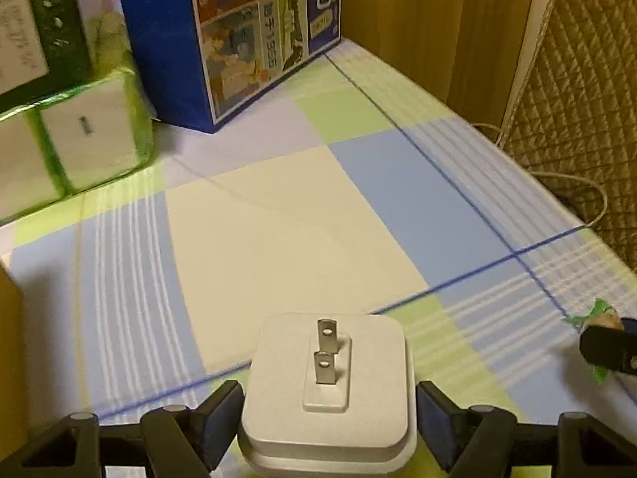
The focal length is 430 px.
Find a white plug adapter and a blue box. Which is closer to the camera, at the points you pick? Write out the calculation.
White plug adapter: pixel (330, 396), depth ≈ 13.2 cm
Blue box: pixel (228, 6), depth ≈ 31.3 cm
Compare the depths: 13.2 < 31.3
Closer: white plug adapter
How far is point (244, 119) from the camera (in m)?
0.393
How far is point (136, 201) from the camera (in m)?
0.319
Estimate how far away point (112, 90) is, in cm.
27.9
